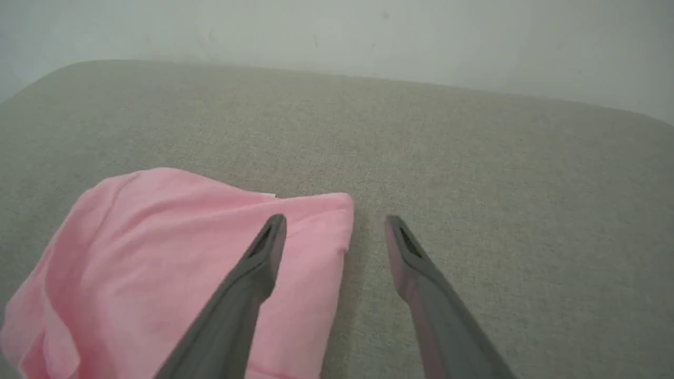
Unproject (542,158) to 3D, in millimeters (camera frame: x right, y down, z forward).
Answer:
(213, -31, 260)

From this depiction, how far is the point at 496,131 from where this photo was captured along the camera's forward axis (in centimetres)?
28.8

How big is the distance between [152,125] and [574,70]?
0.62m

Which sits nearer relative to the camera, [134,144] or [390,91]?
[134,144]

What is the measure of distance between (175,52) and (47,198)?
48.6 cm

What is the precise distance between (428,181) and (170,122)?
0.30 m

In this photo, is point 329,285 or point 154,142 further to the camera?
point 154,142

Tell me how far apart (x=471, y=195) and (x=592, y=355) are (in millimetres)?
131

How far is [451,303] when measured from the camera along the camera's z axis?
0.07m

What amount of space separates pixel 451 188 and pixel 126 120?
1.233ft

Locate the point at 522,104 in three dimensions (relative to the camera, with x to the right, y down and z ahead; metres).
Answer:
(0.244, -0.109, 0.329)

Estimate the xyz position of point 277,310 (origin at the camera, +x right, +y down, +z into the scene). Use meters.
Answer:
(-0.032, 0.069, 0.146)

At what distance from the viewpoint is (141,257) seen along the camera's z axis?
15.9 cm

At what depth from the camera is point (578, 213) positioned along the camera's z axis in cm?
21.6

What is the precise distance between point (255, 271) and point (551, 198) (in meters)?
0.26

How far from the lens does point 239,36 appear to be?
0.52 meters

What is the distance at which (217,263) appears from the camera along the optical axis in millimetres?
163

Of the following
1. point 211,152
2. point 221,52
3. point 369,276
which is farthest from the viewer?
point 221,52

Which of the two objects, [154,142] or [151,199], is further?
[154,142]

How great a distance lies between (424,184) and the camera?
0.770 ft

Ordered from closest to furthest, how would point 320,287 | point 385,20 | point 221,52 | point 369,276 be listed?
point 320,287, point 369,276, point 385,20, point 221,52

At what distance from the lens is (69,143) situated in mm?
290

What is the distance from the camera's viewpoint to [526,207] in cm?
22.0
